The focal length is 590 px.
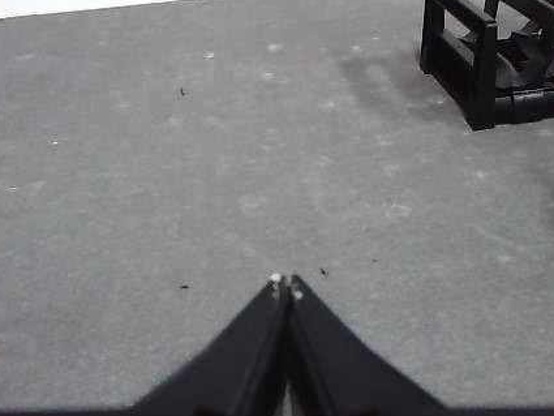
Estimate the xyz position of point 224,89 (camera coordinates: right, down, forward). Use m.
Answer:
(-0.045, -0.103, 0.510)

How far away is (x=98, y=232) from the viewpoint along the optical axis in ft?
1.166

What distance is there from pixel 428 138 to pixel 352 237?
0.125 meters

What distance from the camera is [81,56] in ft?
1.953

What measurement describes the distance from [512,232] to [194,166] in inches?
8.22

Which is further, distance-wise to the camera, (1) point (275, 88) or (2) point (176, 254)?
(1) point (275, 88)

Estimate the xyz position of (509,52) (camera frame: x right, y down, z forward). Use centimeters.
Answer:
(18.7, -12.5, 46.9)

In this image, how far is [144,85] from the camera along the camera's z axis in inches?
20.71

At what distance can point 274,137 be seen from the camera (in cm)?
43.5

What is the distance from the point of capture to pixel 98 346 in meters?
0.285

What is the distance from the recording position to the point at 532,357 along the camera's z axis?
263mm

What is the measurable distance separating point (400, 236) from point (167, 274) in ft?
0.429

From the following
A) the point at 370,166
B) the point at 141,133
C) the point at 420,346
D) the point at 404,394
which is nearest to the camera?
the point at 404,394

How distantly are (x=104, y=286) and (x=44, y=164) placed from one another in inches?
5.85

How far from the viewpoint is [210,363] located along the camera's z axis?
3.63 inches

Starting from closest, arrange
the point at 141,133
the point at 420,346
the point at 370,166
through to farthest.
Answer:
the point at 420,346
the point at 370,166
the point at 141,133

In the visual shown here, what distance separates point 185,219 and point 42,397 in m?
0.129

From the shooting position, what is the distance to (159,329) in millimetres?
291

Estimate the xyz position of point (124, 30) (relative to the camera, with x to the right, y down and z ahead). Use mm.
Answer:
(-170, -197, 653)

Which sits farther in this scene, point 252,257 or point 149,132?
point 149,132

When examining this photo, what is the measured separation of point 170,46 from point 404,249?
0.382 m

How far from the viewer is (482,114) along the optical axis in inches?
16.54
